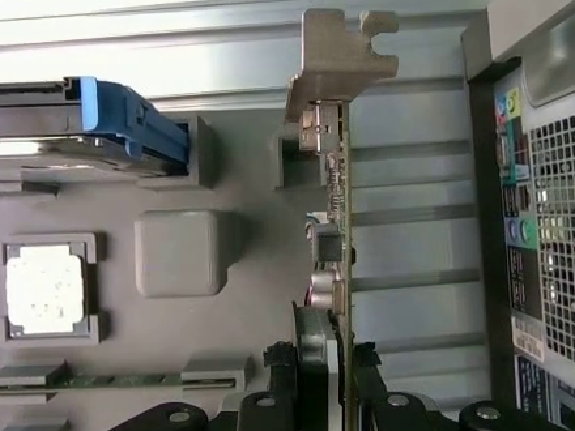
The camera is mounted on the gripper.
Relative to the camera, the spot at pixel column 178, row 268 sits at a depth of 17.1 cm.
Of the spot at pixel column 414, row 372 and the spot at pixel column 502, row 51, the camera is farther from the spot at pixel column 414, row 372.
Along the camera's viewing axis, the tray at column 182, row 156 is 26.3 cm out.
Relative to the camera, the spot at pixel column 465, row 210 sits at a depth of 31.4 cm.
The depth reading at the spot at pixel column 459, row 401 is 31.6 cm.
